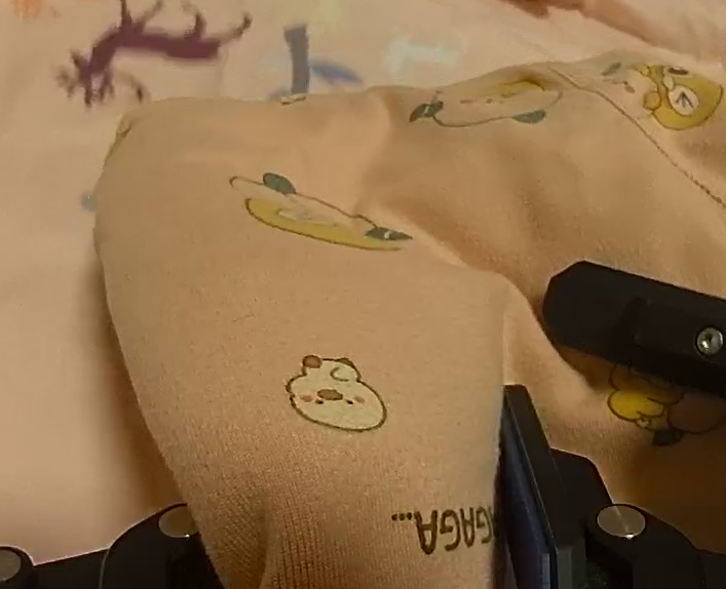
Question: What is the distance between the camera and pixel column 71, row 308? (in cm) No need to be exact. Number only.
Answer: 19

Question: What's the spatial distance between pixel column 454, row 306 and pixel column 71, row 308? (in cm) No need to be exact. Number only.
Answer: 14

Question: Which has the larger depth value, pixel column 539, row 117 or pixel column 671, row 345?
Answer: pixel column 539, row 117

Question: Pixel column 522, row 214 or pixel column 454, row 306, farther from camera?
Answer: pixel column 522, row 214

